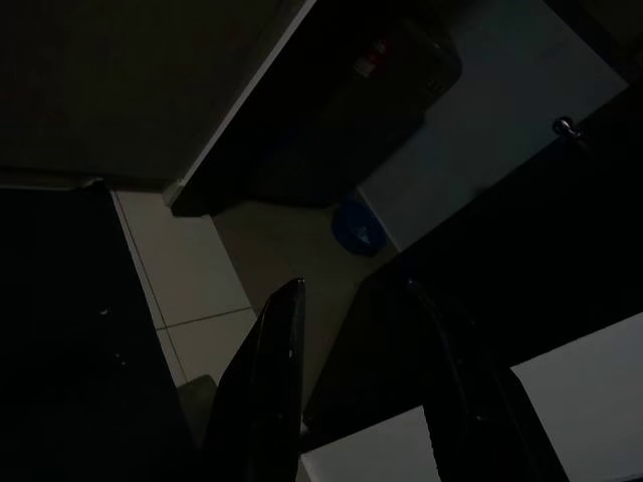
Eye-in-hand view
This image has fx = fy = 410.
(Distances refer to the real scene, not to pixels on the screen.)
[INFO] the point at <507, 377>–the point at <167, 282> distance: 97.8 cm
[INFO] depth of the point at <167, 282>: 96.2 cm
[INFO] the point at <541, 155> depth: 104.6 cm
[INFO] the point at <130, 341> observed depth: 82.6 cm
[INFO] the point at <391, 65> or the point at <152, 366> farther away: the point at <391, 65>
